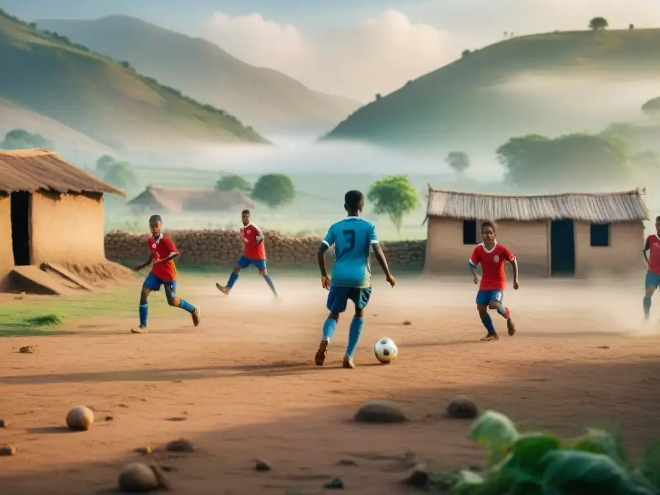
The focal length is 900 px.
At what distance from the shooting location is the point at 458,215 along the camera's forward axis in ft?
103

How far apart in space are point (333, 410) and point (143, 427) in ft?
5.35

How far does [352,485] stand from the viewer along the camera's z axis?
5239mm

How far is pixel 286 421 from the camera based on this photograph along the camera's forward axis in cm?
713

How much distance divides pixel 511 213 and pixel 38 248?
53.4 feet

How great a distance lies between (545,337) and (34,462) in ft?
29.8

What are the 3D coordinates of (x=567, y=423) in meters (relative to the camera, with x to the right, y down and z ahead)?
(1.85, 1.37, 6.96)

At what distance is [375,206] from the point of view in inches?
2984

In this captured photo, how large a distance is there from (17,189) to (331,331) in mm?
14838

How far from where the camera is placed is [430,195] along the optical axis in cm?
3221

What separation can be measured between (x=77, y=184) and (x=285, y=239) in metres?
11.4

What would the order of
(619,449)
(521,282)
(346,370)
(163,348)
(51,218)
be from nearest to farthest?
(619,449)
(346,370)
(163,348)
(51,218)
(521,282)

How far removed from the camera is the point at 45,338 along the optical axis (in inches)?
525

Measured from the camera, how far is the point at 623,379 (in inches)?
363

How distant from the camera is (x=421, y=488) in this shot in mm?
5106

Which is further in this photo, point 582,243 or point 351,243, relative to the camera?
point 582,243

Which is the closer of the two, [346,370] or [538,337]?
[346,370]

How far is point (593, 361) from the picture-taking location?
34.7ft

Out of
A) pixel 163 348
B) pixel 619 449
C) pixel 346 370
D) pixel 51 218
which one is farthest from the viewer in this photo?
pixel 51 218

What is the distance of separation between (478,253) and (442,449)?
6753mm

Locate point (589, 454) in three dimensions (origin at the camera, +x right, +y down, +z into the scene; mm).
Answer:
(986, 787, 3398)

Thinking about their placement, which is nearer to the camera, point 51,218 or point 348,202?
point 348,202

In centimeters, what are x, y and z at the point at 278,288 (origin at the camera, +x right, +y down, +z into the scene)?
(-148, 117, 2569)
